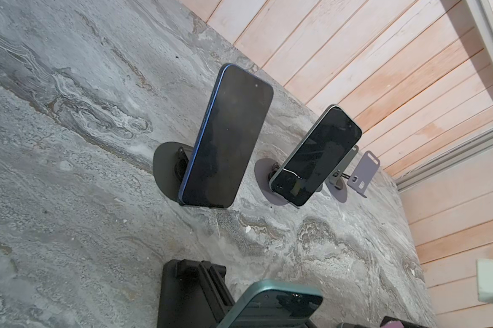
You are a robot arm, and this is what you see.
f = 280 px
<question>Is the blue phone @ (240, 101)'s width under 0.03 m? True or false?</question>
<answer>false</answer>
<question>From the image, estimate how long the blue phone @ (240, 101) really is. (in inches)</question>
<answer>Looks like 5.5 in.</answer>
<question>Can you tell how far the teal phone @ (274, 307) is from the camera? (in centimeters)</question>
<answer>It's about 19.3 cm away.</answer>
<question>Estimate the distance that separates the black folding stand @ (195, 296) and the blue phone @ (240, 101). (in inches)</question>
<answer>Around 7.6 in.</answer>
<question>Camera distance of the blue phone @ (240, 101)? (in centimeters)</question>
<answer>28.9 cm, roughly.</answer>
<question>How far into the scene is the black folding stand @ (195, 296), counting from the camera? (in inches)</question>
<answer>About 11.5 in.</answer>
